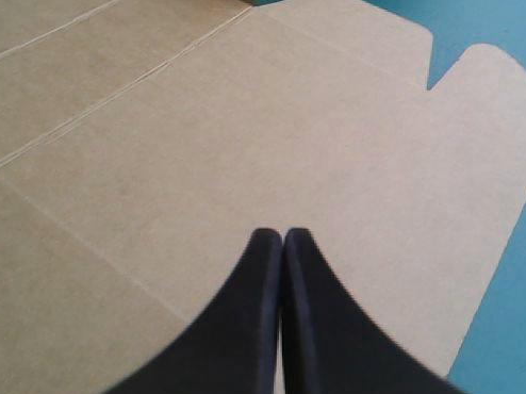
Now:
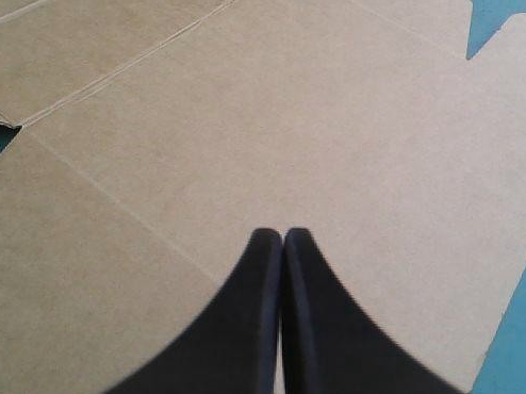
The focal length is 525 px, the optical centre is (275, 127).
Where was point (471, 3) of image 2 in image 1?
[431, 36]
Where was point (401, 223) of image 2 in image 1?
[363, 249]
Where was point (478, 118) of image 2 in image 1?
[438, 145]
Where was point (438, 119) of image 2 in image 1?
[399, 148]
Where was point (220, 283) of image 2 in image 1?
[183, 316]
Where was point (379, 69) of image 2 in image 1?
[342, 102]
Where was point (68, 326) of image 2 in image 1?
[30, 365]
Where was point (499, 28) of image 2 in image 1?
[459, 59]
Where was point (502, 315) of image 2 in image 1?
[462, 337]
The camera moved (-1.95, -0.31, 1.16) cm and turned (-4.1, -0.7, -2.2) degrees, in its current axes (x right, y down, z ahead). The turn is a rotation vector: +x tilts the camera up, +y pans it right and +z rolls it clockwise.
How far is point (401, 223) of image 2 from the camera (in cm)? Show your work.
Same point in image 1: (363, 249)
Lens distortion: small
Without the rotation = (363, 249) rotated by (4.1, 0.7, 2.2) degrees = (364, 214)
Shift in x = 364 - 401 = -37 px
Pixels from centre = 364 - 275 = 89 px
Depth = (focal length * move right - pixels from centre * move ahead) / shift = (525 * (-1.95) - 89 * 1.16) / (-37) = (-1023.75 - 103.24) / (-37) = -1126.99 / (-37) = 30.5 cm
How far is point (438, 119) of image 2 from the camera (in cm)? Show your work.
Same point in image 1: (399, 148)
Lens distortion: small
Without the rotation = (399, 148) rotated by (4.1, 0.7, 2.2) degrees = (406, 115)
Shift in x = 406 - 438 = -32 px
Pixels from centre = 406 - 275 = 131 px
Depth = (focal length * move right - pixels from centre * move ahead) / shift = (525 * (-1.95) - 131 * 1.16) / (-32) = (-1023.75 - 151.96) / (-32) = -1175.71 / (-32) = 36.7 cm
